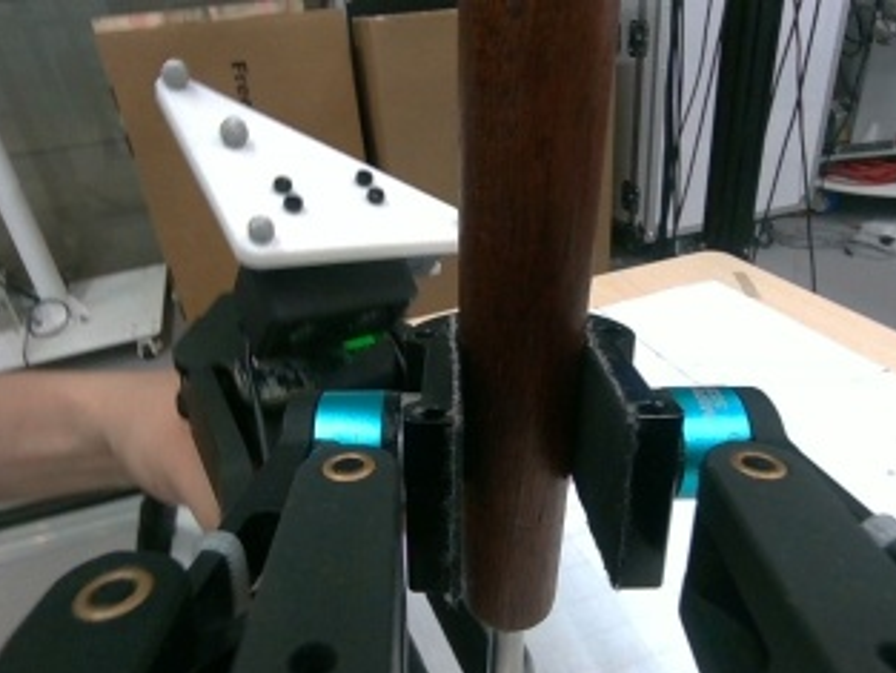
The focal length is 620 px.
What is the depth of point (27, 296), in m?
2.381
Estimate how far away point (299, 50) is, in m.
1.731
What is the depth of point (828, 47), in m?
2.142
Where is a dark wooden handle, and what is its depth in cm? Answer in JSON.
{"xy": [536, 47], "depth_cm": 7.2}
